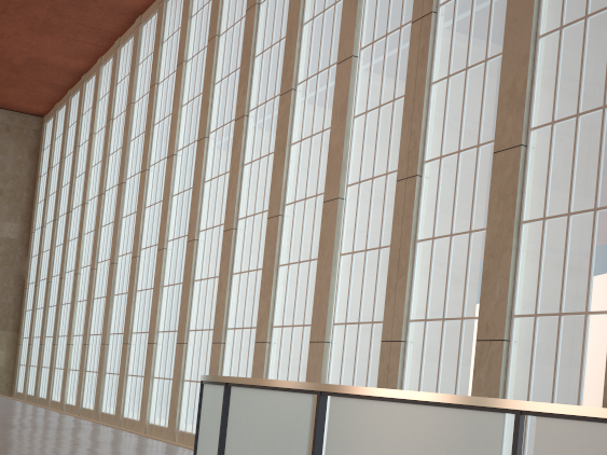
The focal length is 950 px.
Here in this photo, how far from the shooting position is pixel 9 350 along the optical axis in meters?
58.2

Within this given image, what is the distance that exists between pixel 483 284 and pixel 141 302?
21.6 m

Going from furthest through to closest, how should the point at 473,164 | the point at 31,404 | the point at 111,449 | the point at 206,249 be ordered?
the point at 31,404, the point at 206,249, the point at 111,449, the point at 473,164

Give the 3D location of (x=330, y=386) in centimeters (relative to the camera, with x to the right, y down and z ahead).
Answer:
(28, 163, 971)

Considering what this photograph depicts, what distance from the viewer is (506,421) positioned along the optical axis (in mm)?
16630

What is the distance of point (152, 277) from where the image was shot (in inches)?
1422

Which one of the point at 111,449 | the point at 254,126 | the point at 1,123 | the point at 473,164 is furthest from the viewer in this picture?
the point at 1,123

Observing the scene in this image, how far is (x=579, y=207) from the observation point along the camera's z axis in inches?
632

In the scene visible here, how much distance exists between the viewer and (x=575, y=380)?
15342mm

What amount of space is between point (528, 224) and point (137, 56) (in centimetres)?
2866

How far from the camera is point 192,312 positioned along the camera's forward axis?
3172 centimetres

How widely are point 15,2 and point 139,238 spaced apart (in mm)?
12684

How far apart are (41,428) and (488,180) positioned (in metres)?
14.1

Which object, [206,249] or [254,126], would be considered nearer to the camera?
[254,126]

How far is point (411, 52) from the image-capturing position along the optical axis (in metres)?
21.5

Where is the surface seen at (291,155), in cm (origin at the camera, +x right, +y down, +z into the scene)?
(-33, -193, 2660)

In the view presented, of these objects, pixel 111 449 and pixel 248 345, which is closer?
pixel 111 449

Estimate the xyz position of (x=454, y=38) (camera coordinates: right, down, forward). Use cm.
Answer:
(308, -383, 2035)

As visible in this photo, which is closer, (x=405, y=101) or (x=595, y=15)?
(x=595, y=15)

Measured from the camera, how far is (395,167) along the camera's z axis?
70.7 feet

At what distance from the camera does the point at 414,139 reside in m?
20.8

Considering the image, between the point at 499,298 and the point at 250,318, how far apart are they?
11371 millimetres

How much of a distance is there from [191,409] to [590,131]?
18085 mm
